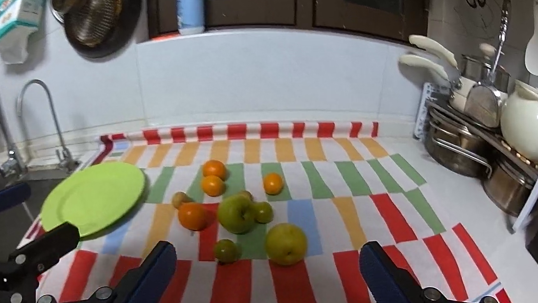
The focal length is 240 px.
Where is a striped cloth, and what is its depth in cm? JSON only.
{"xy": [294, 298], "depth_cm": 23.1}
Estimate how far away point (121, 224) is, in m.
0.312
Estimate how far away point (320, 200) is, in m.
0.369
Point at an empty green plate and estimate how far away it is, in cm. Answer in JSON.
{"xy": [92, 196], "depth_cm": 35.4}
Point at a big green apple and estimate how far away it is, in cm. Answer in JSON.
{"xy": [236, 215], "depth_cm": 29.1}
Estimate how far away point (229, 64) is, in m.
0.479
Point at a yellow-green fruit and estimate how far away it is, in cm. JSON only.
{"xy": [286, 243], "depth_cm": 24.8}
